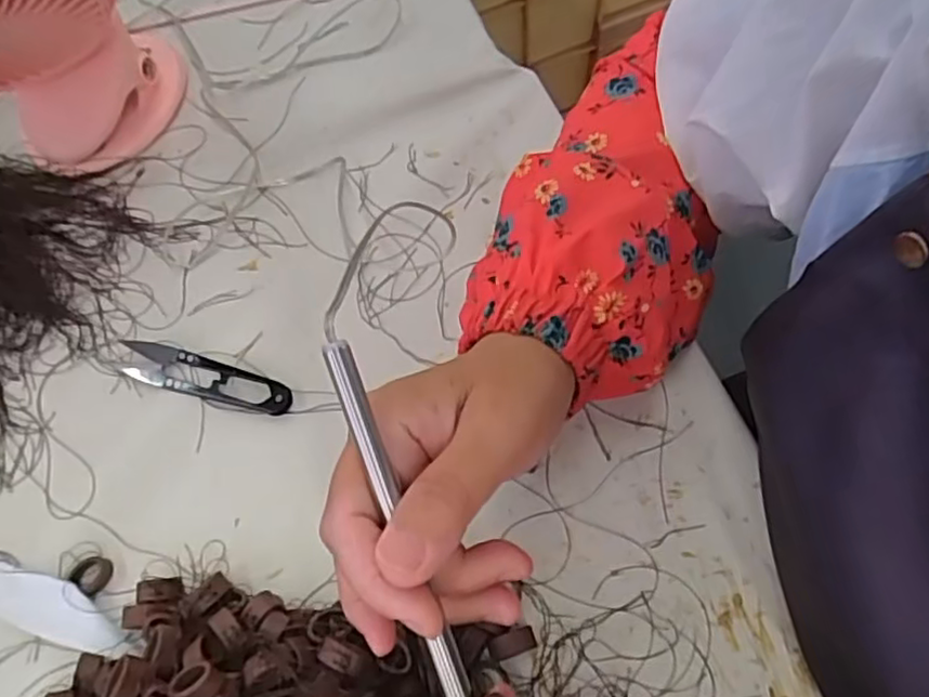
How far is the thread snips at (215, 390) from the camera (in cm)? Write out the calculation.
Endpoints: (122, 366), (289, 410)
Physical span ≈ 9.3 cm
Span in pixels = √((289 - 122)² + (410 - 366)²) = 173 px
Focal length ≈ 710 px
Distance = focal length · physical span / span in pixels = 710 · 9.3 / 173 = 38.2 cm
